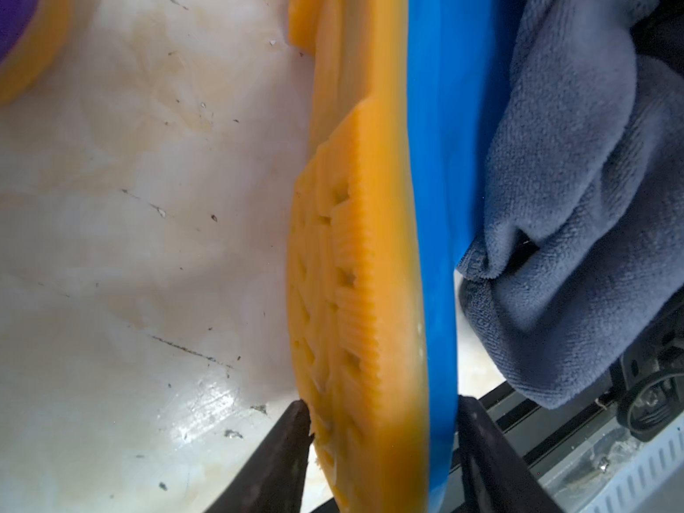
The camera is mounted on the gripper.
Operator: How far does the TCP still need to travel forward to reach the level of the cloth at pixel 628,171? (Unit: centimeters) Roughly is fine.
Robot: 4
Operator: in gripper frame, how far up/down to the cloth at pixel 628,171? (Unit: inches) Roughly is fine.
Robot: 3 up
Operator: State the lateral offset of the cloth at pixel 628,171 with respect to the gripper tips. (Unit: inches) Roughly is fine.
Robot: 3 right
